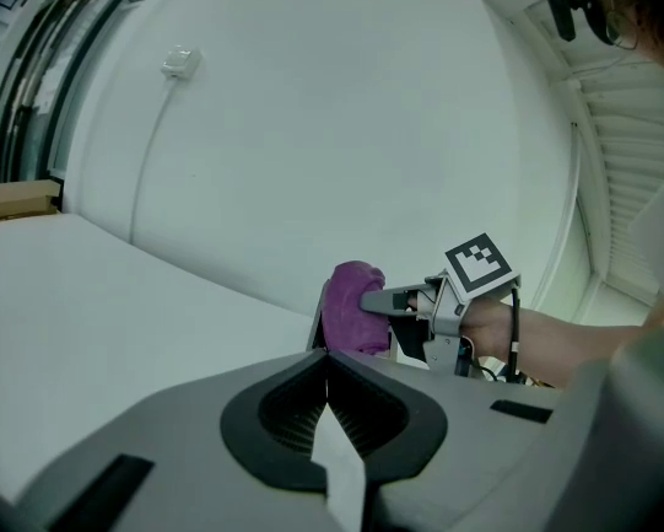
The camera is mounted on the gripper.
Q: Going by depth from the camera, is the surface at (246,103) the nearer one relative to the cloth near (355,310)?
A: No
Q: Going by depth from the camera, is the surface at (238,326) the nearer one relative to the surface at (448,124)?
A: Yes
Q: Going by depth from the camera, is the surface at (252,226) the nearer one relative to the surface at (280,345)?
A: No
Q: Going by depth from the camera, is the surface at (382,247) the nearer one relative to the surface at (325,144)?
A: No
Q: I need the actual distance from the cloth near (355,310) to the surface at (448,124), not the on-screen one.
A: Around 646 millimetres
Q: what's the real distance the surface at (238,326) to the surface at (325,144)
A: Around 453 millimetres
